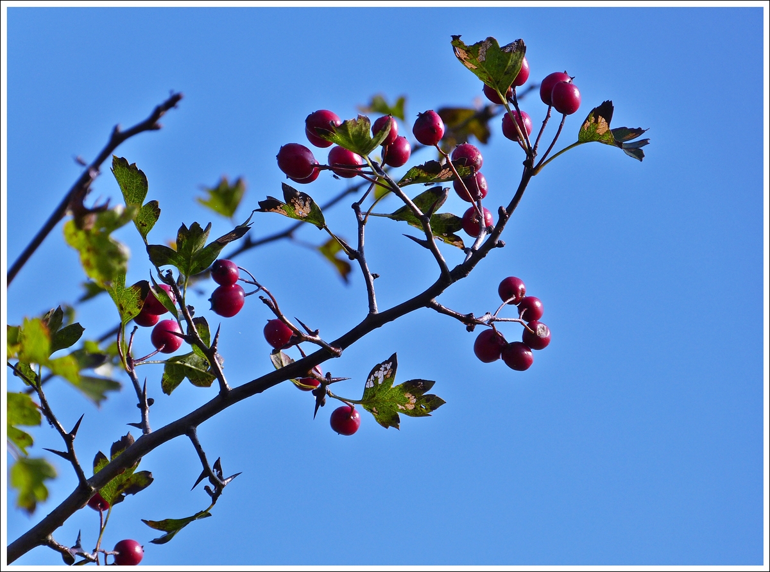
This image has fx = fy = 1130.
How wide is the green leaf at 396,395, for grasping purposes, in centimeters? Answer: Around 2.5 centimeters.
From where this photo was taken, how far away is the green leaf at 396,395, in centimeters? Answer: Around 36.3 centimeters.
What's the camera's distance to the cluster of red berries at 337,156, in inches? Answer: Around 14.2 inches.
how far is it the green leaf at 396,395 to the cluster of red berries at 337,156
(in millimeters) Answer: Around 80 millimeters.
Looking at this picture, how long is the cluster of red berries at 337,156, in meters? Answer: Around 0.043 meters.
